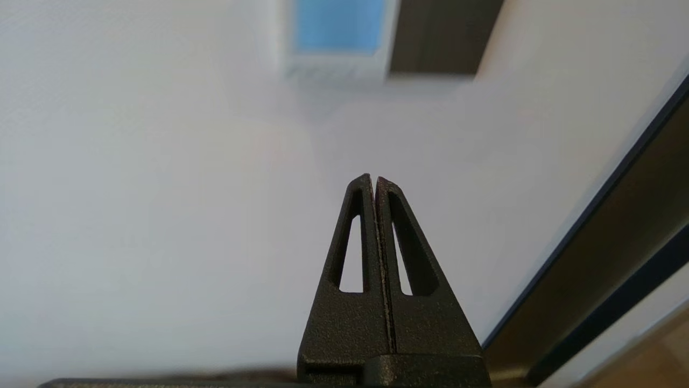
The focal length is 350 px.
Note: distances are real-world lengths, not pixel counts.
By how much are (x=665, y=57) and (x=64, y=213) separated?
0.577 m

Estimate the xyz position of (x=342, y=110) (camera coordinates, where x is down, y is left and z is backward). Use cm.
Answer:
(-7.8, 0.2, -30.6)

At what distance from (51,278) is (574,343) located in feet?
3.291

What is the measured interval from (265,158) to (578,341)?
861 mm

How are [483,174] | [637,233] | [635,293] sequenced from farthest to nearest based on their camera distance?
[635,293] > [637,233] > [483,174]

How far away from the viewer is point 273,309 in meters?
0.518

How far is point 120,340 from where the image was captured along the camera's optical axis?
1.673 feet

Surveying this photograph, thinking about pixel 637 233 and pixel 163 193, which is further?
pixel 637 233

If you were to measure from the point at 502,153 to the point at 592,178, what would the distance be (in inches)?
5.78

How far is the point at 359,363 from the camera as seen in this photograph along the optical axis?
0.221 feet

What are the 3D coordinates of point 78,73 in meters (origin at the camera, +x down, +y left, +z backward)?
(-0.090, 0.190, -0.247)

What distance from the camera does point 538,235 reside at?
49.7 centimetres

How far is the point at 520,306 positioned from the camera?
0.652 metres

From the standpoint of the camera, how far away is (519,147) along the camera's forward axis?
14.67 inches

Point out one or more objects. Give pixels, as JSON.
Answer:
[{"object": "panel", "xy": [339, 33]}]

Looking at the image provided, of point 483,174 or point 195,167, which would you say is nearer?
point 195,167

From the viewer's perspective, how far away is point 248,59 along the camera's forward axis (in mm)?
260

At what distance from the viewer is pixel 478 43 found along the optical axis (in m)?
0.266
